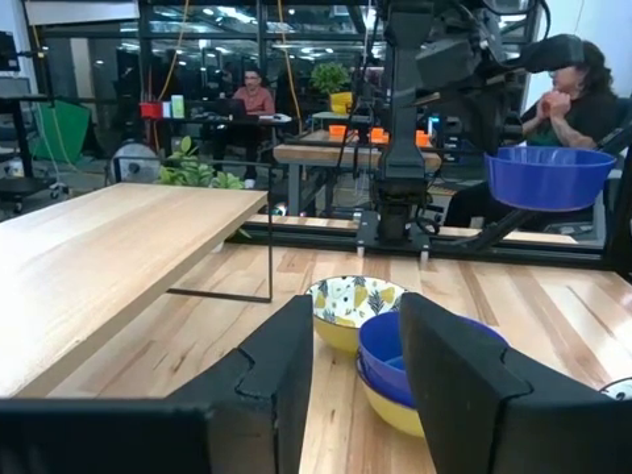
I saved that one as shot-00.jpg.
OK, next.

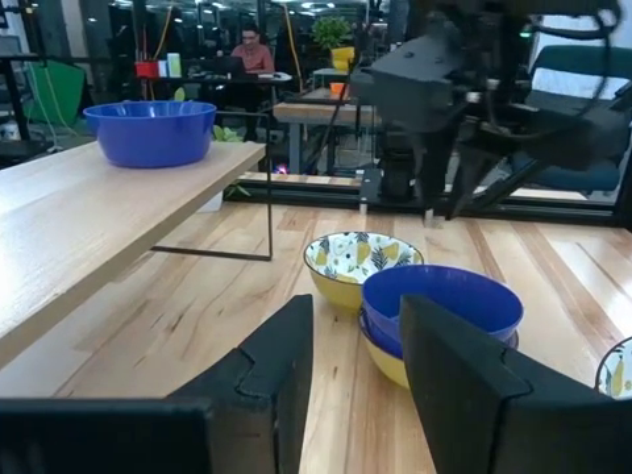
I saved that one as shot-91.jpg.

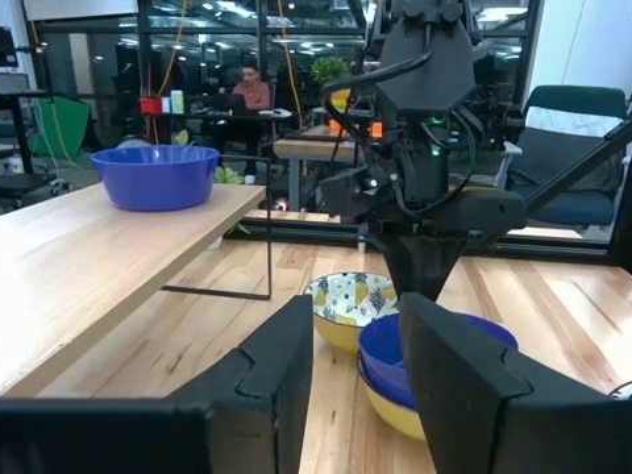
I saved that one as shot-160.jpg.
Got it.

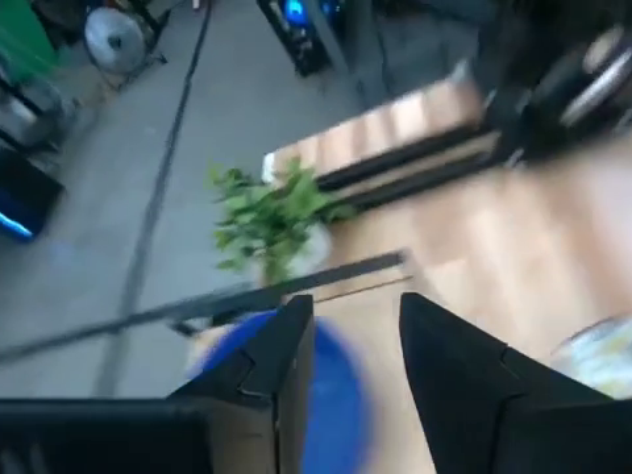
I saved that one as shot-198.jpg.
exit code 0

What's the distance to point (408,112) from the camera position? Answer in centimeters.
The depth is 61.4 cm.

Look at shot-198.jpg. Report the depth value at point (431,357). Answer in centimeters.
Depth: 8.4 cm.

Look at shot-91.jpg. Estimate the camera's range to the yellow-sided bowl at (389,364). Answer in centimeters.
About 30.1 cm.

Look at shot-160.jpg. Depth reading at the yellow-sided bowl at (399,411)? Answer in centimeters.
Roughly 29.2 cm.

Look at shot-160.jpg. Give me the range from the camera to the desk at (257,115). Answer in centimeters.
347.1 cm.

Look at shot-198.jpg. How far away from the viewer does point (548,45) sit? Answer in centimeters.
The depth is 38.9 cm.

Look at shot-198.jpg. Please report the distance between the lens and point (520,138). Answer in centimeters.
Roughly 46.8 cm.

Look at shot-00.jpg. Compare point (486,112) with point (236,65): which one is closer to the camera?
Point (486,112) is nearer.

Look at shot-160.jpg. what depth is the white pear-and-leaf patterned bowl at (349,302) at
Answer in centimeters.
49.3 cm.

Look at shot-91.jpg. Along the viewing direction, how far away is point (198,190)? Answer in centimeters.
Estimated at 33.4 cm.

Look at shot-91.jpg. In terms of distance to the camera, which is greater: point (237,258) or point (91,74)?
Farther: point (91,74)

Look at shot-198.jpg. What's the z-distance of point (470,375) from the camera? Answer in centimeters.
About 6.8 cm from the camera.

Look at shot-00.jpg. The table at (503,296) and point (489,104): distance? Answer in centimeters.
Just about 28.6 cm.

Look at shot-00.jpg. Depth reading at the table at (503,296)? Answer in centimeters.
Approximately 59.9 cm.

